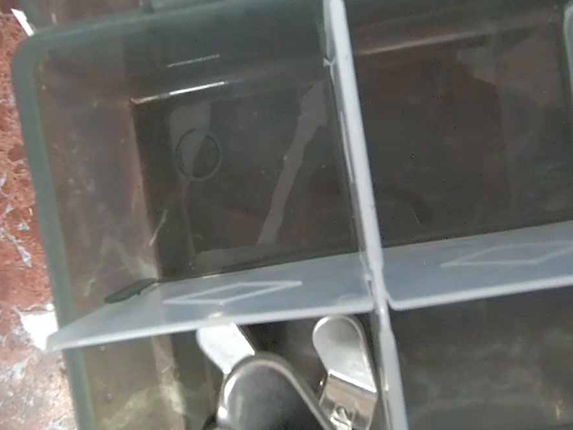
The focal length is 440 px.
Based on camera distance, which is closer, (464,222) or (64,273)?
(64,273)

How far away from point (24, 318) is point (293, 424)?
119 millimetres

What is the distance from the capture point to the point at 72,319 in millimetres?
106

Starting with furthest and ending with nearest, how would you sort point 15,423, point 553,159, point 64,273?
point 15,423 > point 553,159 > point 64,273

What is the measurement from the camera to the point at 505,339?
0.143m

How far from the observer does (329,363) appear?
0.131m

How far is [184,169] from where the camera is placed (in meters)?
0.148

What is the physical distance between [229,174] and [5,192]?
8.1cm

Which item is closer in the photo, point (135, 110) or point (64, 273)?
point (64, 273)

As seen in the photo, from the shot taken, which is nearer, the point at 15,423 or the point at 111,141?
the point at 111,141

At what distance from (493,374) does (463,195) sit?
5.6 cm

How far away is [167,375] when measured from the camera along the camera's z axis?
152 mm

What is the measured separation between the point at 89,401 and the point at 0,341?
78mm

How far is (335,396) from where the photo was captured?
0.432 feet

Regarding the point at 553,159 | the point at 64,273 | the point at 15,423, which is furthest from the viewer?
the point at 15,423

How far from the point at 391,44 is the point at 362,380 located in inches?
3.81

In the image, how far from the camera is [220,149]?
146mm

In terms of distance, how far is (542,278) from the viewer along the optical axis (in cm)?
8.6

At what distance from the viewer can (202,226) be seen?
0.488ft

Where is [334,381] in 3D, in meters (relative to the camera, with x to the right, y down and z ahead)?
(0.014, 0.046, 0.131)

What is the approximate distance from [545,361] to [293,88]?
11.7cm

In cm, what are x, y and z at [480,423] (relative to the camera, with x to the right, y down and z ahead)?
(6.4, 6.4, 14.5)

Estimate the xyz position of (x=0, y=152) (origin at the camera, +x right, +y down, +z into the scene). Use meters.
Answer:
(-0.100, -0.021, 0.157)
